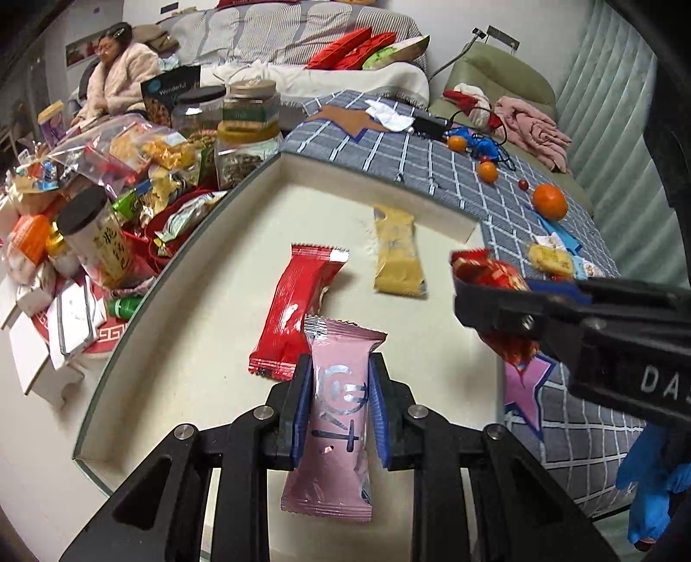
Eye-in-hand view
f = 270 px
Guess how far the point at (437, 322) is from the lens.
0.183 metres
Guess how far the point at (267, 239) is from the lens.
0.197 metres
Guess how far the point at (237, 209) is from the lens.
0.185 metres
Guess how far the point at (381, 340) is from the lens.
0.123 metres
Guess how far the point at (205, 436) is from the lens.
0.067 metres
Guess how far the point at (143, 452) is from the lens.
0.098 metres
